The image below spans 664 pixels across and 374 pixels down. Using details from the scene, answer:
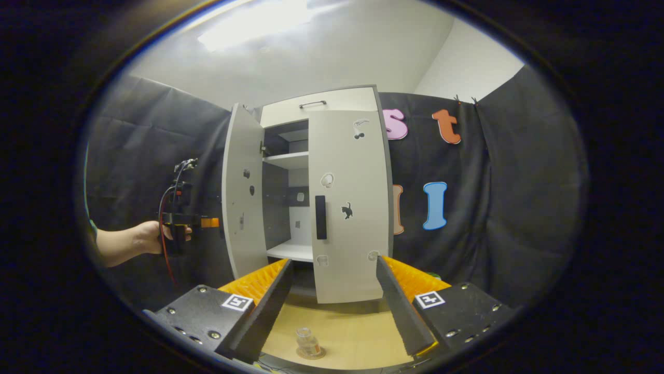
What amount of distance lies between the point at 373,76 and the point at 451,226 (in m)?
2.283

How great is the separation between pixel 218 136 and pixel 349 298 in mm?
1199

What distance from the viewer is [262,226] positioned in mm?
628

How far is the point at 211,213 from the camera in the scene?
78.8cm

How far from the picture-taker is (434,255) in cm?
79.5

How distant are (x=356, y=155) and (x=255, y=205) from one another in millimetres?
430

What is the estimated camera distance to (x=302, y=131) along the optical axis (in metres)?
0.743

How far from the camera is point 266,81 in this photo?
165.5cm

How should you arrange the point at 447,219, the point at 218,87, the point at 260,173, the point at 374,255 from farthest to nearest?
1. the point at 218,87
2. the point at 447,219
3. the point at 260,173
4. the point at 374,255

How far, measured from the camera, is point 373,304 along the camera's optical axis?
1.956 ft

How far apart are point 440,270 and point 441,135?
96.5 centimetres

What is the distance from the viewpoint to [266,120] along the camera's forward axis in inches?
24.97

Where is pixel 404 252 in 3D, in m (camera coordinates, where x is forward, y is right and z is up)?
(0.839, 0.416, -0.401)

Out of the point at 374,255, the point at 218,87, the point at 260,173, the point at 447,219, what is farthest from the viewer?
the point at 218,87

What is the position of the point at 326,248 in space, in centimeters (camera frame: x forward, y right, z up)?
(52.7, -2.2, -21.6)

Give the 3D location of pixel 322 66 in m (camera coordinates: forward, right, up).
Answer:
(1.535, -0.123, 1.783)

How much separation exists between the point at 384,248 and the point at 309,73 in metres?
2.317

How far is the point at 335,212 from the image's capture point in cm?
52.7

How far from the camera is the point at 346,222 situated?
524 millimetres

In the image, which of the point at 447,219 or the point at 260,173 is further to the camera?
the point at 447,219

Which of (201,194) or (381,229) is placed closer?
(381,229)

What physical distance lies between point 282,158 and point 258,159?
4.03 inches

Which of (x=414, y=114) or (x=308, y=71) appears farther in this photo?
(x=308, y=71)
